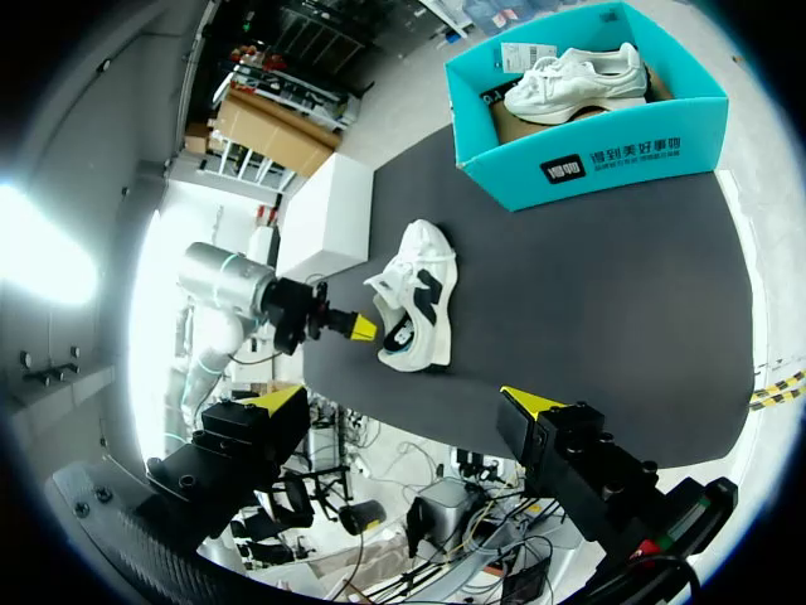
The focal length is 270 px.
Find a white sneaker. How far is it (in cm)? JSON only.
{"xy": [416, 284], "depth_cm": 45.1}
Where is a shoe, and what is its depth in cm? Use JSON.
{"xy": [544, 101], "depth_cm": 31.0}
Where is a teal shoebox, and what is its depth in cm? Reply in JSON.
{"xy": [533, 179], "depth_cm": 31.3}
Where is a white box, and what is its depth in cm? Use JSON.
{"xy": [325, 227], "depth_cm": 62.0}
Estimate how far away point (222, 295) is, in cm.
36.5
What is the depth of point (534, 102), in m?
0.33
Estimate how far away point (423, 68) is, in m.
1.98
